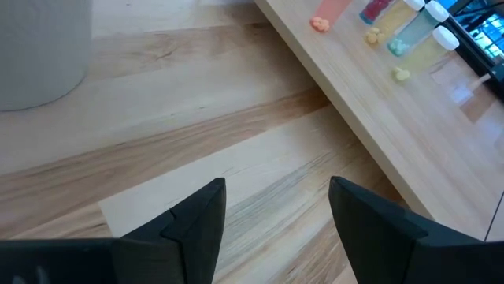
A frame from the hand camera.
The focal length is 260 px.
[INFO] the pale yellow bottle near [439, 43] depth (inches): 9.7
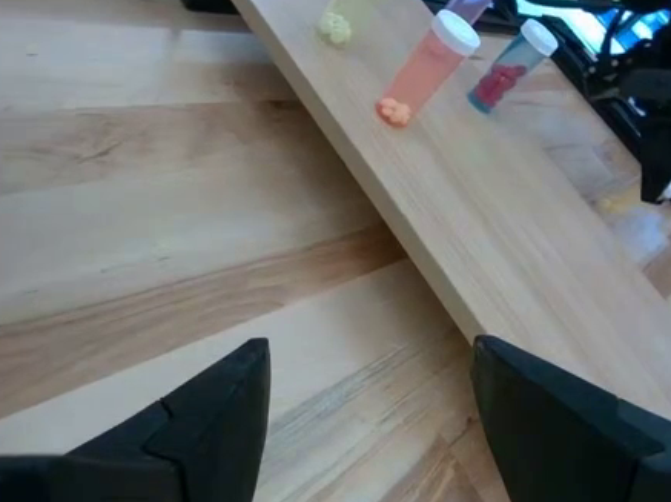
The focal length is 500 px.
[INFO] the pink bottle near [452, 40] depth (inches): 9.8
